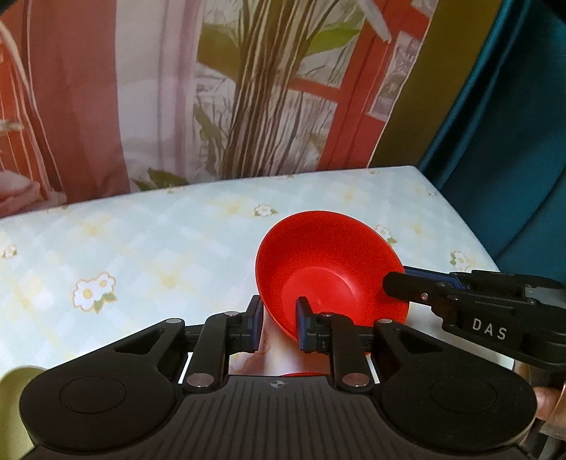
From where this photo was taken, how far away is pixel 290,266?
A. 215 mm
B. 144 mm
A
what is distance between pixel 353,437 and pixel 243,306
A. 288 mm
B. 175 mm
B
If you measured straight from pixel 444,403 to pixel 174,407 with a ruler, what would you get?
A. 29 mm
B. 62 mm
B
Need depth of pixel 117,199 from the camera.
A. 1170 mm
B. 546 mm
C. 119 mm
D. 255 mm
D
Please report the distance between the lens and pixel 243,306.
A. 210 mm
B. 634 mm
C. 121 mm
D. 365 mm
A
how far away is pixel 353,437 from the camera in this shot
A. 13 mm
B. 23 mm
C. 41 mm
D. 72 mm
C
